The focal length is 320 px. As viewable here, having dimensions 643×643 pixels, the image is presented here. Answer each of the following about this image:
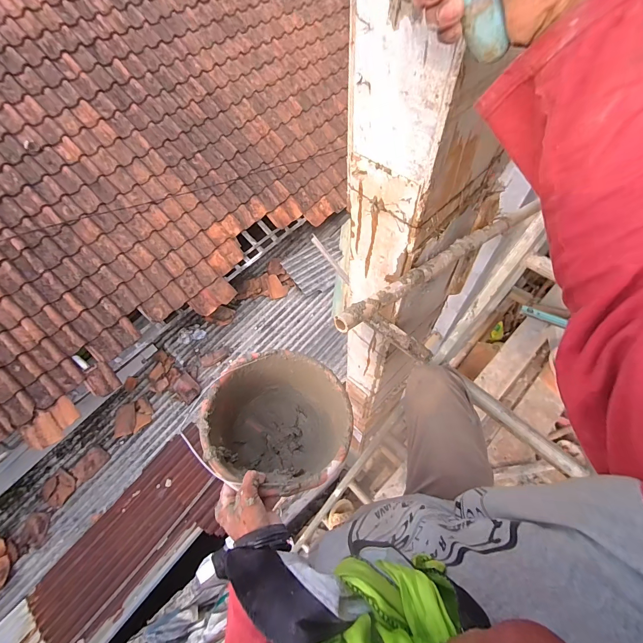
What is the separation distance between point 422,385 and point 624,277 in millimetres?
480

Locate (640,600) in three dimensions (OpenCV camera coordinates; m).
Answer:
(0.156, 0.137, 0.157)

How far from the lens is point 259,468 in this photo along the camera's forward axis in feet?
2.073

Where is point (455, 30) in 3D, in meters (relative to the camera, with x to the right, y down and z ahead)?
(0.108, -0.235, 0.260)

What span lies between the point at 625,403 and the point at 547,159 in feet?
0.665

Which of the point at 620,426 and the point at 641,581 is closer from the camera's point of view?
the point at 641,581

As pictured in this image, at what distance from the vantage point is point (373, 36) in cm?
43.8

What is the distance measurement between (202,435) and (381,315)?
58.1cm

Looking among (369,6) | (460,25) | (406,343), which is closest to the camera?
(460,25)

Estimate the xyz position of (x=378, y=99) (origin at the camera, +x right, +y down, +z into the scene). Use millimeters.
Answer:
(87, -342, 495)

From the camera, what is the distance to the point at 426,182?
524mm

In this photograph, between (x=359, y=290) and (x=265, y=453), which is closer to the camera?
(x=265, y=453)

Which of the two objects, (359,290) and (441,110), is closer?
(441,110)

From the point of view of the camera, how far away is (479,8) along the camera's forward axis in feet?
0.810

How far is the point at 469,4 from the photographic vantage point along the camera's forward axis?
0.246 metres

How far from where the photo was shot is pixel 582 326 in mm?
285

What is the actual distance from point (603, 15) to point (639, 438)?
0.285m

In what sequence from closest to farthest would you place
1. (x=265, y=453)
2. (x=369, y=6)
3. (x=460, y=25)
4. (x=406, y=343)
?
1. (x=460, y=25)
2. (x=369, y=6)
3. (x=265, y=453)
4. (x=406, y=343)

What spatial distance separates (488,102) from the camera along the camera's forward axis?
0.952 feet

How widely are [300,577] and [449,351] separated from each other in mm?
656

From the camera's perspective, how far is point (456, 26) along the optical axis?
258mm

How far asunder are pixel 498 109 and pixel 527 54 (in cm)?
4.3

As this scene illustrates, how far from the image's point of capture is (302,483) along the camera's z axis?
504 millimetres
